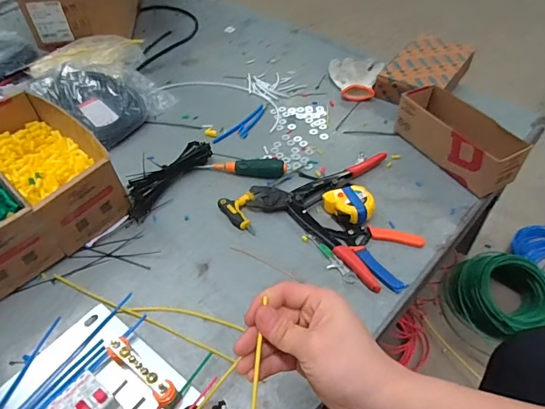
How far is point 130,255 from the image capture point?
66.1 cm

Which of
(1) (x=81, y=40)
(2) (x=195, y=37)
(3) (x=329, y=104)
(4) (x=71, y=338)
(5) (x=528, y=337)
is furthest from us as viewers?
(2) (x=195, y=37)

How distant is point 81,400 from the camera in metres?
0.43

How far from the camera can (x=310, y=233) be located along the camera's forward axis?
2.234ft

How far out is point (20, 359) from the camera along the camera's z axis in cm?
55.7

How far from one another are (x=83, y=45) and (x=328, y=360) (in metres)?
1.03

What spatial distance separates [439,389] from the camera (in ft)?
1.10

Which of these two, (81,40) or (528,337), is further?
(81,40)

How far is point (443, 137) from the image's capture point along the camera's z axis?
30.08 inches

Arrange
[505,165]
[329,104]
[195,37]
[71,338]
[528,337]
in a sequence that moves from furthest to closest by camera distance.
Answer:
[195,37], [329,104], [505,165], [71,338], [528,337]

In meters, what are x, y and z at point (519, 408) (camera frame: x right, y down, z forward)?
(0.192, 0.158, 0.333)

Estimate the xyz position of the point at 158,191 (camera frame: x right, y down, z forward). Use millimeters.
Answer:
(-204, -23, 764)

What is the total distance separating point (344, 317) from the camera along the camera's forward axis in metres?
0.36

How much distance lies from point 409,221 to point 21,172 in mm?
659

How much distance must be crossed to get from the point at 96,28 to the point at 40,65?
0.597 ft

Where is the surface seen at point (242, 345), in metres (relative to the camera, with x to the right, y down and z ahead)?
(-0.025, 0.118, 0.360)

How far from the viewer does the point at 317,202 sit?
2.388ft

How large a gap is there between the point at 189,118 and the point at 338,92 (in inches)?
13.30

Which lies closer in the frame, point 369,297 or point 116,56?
point 369,297

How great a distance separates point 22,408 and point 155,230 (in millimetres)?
299

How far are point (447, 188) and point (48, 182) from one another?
2.213ft

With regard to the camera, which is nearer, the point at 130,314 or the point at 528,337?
the point at 528,337

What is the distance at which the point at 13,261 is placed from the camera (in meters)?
0.59
